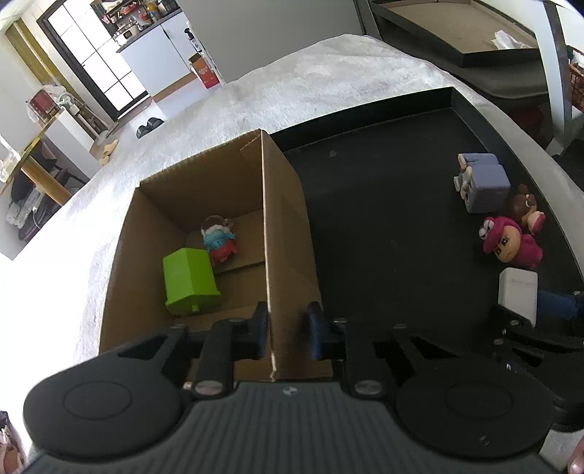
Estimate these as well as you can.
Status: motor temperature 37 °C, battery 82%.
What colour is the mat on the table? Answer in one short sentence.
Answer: The mat is black.
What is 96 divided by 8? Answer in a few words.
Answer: It is 12
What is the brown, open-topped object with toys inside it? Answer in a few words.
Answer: A cardboard box
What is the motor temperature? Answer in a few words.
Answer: 37 °C
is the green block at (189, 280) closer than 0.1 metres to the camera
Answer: No.
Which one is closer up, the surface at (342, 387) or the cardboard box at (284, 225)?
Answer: The surface at (342, 387).
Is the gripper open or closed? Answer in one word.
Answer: Open
